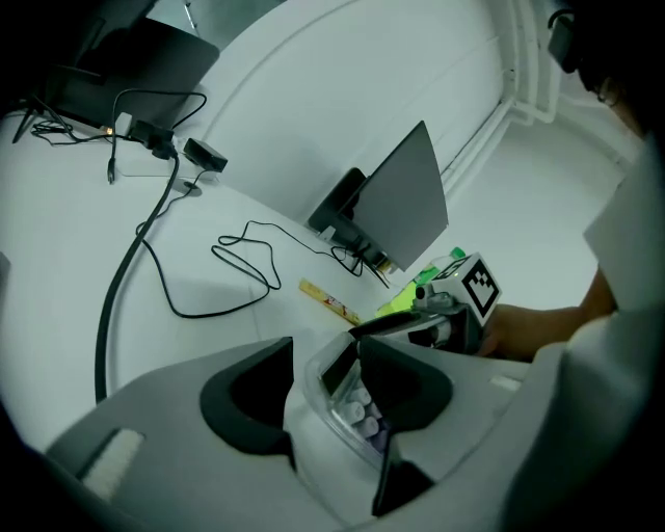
Of the dark monitor seen at (x=401, y=203) and pixel (x=255, y=206), which has the smaller depth? Reply in plain English. That would be pixel (x=255, y=206).
How much distance lies between pixel (x=345, y=318) and pixel (x=442, y=249), point to point? Measure in inches. Reply in plain English. Somewhere around 42.8 inches.
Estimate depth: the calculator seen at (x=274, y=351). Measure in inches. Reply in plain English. I can't tell, because I don't see any calculator.
At what distance from the camera does pixel (x=215, y=138) appear? Measure in inches. Reply in plain English. The camera is 11.6 inches from pixel (x=215, y=138).
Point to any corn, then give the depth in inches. I'd need a view that shows the corn, and this one doesn't.
